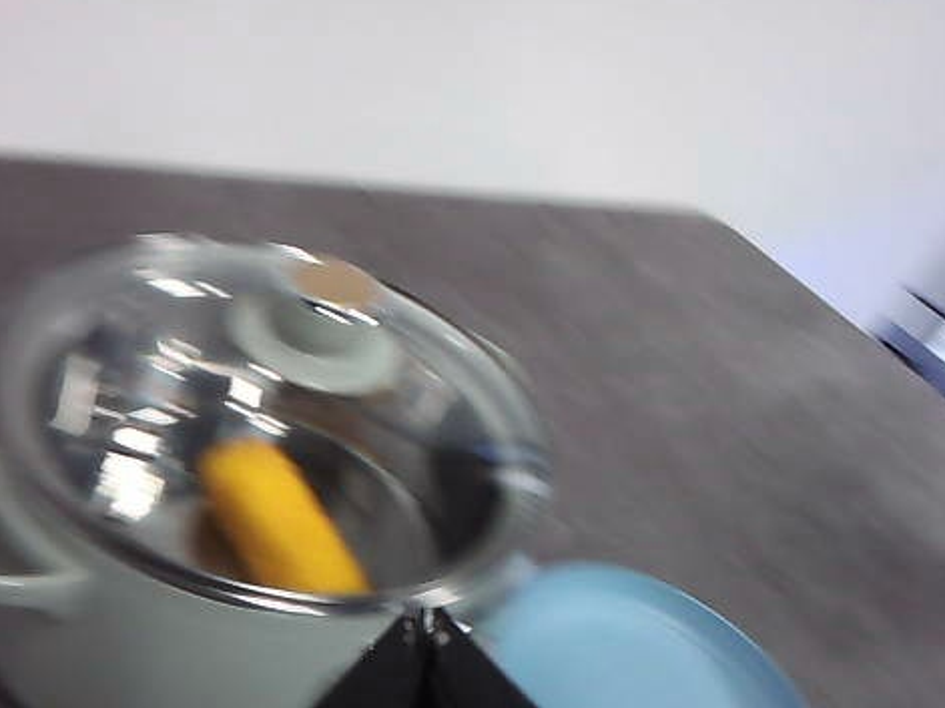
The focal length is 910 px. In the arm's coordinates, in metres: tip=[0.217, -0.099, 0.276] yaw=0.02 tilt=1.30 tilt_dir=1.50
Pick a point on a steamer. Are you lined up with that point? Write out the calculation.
Steamer: pixel (211, 576)
Spot straight below the gripper: below the picture
Error right in the picture ≈ -0.033 m
Error up in the picture ≈ 0.125 m
Picture right, in the arm's axes = (cos(yaw), sin(yaw)) = (cos(0.02), sin(0.02)) = (1.000, 0.020)
Picture up, in the arm's axes = (-sin(yaw), cos(yaw)) = (-0.020, 1.000)
Move = error right × picture right + error up × picture up = -0.033 × (1.000, 0.020) + 0.125 × (-0.020, 1.000) = (-0.036, 0.124) m
Target = tip + move = (0.217, -0.099) + (-0.036, 0.124) = (0.181, 0.025) m
Length of the move = √((-0.036)² + 0.124²) = 0.129 m
Lined up (within 0.02 m)? 0.129 ≥ 0.02, so no
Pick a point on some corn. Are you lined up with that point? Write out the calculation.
Corn: pixel (283, 520)
Spot straight below the gripper: below the picture
Error right in the picture ≈ -0.009 m
Error up in the picture ≈ 0.217 m
Picture right, in the arm's axes = (cos(yaw), sin(yaw)) = (cos(0.02), sin(0.02)) = (1.000, 0.020)
Picture up, in the arm's axes = (-sin(yaw), cos(yaw)) = (-0.020, 1.000)
Move = error right × picture right + error up × picture up = -0.009 × (1.000, 0.020) + 0.217 × (-0.020, 1.000) = (-0.013, 0.217) m
Target = tip + move = (0.217, -0.099) + (-0.013, 0.217) = (0.204, 0.118) m
Length of the move = √((-0.013)² + 0.217²) = 0.217 m
Lined up (within 0.02 m)? 0.217 ≥ 0.02, so no
